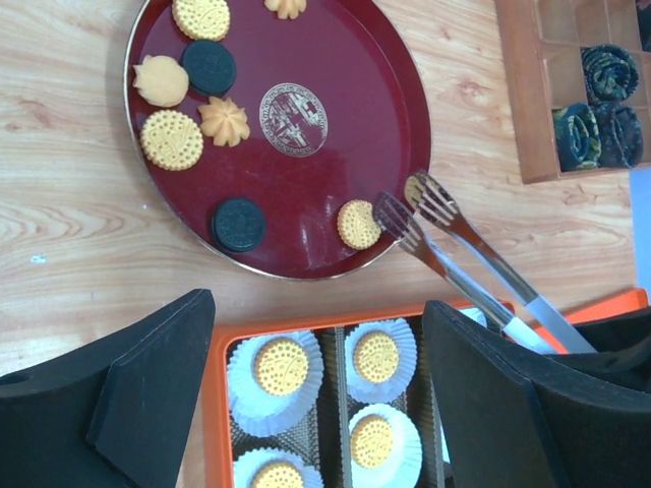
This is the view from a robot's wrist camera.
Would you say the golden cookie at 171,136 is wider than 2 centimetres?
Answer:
yes
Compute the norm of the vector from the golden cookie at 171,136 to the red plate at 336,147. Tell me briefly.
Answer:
Straight line: 16.0 centimetres.
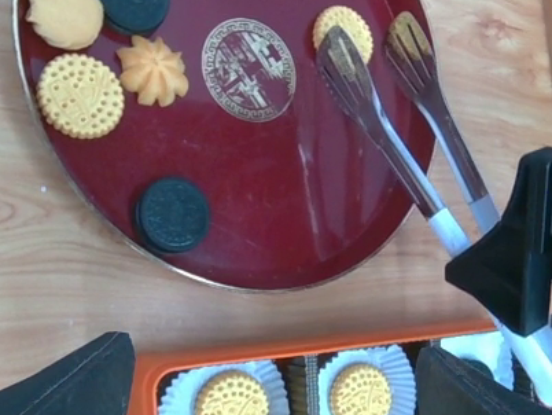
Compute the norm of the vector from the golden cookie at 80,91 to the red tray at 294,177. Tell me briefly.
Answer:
Straight line: 15.2 centimetres.
